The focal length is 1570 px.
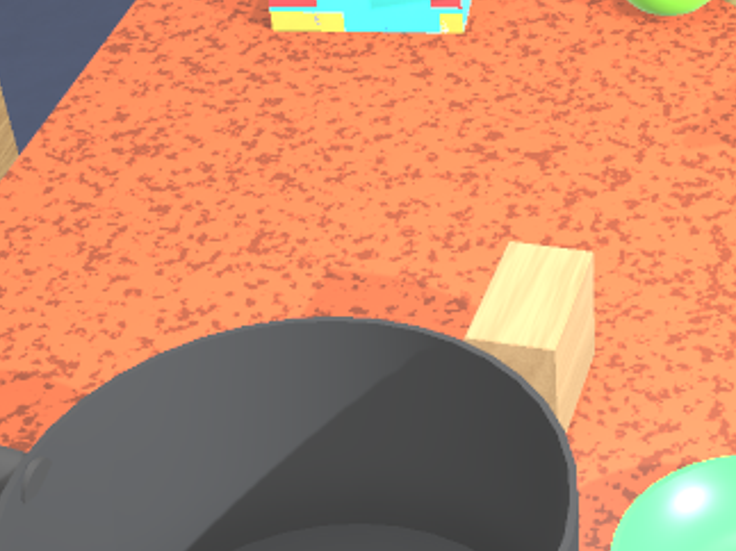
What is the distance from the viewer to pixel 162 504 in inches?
25.83

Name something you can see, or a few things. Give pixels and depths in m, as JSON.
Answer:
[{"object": "block", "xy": [541, 322], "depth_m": 0.696}]

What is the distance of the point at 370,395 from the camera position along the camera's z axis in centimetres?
64.9

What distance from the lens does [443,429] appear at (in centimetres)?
64.3

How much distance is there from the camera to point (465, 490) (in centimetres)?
65.5

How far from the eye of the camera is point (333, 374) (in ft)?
2.118

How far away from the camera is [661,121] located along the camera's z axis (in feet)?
3.076
